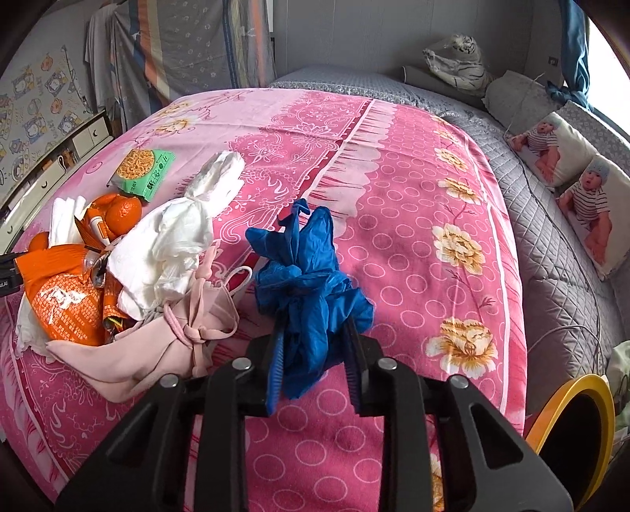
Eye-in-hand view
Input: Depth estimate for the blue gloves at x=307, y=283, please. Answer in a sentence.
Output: Along the camera's viewing axis, the blue gloves at x=307, y=283 is 0.11 m out.
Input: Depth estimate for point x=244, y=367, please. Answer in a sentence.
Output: Along the camera's viewing axis, point x=244, y=367 is 0.07 m out.
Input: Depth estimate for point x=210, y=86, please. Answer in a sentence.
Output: Along the camera's viewing axis, point x=210, y=86 is 1.42 m out.
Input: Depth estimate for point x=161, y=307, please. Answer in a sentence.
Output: Along the camera's viewing axis, point x=161, y=307 is 0.11 m out.
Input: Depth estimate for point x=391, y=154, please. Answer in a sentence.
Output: Along the camera's viewing axis, point x=391, y=154 is 0.25 m out.
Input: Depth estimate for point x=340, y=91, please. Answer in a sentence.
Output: Along the camera's viewing axis, point x=340, y=91 is 1.03 m out.
